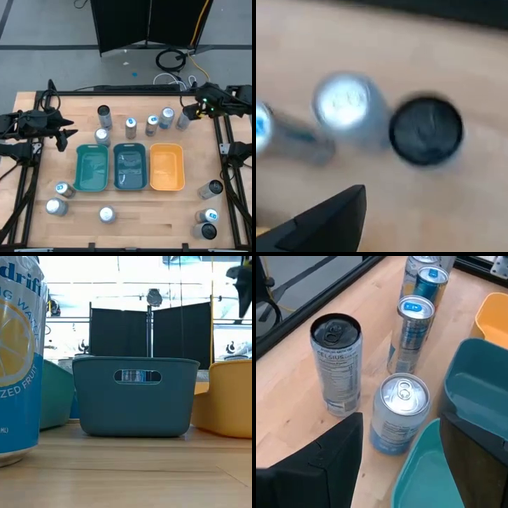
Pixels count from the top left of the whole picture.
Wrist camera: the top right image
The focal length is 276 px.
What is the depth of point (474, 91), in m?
0.354
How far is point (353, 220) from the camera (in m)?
0.090
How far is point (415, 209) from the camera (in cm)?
34.0
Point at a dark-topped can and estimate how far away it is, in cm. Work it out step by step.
Pixel: (426, 131)
Edge pixels: (389, 131), (462, 131)
Size in pixels = 462 - 389 = 73 px
Actual size ≈ 5.1 cm
Distance from the camera = focal length * actual size / size in pixels = 276 * 5.1 / 73 = 19.3 cm
